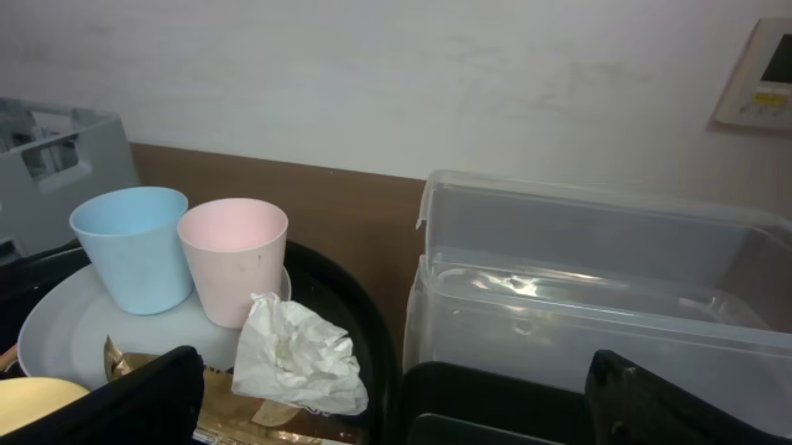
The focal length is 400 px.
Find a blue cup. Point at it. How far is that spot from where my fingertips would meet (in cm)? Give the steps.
Where the fingertips would meet: at (391, 368), depth ≈ 9.5 cm
Blue cup: at (125, 221), depth ≈ 32.1 cm
Ahead = object depth − fingertip depth = 32.1 − 9.5 = 22.6 cm
Right of the fingertips ≈ -21.5 cm
Down from the fingertips ≈ -3.4 cm
Straight-line distance = √(ahead² + right² + down²) = √(22.6² + (-21.5)² + (-3.4)²) = 31.4 cm
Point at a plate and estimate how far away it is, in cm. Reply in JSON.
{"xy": [76, 317], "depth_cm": 31.2}
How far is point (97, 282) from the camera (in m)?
0.339
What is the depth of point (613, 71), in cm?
51.7
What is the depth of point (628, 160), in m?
0.568
